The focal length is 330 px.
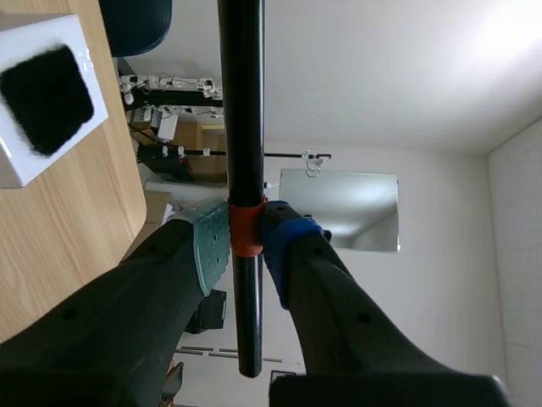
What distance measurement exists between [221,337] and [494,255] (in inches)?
83.75

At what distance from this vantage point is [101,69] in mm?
515

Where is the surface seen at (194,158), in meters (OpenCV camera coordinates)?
(-0.621, -0.329, 2.513)

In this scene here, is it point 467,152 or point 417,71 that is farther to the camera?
point 467,152

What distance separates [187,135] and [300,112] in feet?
2.62

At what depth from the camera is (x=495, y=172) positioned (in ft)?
8.12

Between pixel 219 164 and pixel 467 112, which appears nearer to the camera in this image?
pixel 467 112

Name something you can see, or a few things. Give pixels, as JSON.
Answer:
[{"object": "orange band", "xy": [247, 230]}]

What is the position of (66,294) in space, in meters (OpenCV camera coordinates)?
(-0.296, 0.131, 0.462)

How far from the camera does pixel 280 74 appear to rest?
1840mm

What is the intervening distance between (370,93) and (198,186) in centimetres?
130.9

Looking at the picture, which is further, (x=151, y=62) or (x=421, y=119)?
(x=421, y=119)

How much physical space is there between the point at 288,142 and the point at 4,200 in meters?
2.40

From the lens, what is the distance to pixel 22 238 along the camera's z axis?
0.38 meters

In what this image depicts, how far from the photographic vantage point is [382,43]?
5.096ft

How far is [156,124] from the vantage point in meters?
2.08

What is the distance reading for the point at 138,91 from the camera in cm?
185.6

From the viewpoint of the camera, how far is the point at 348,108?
6.963 feet
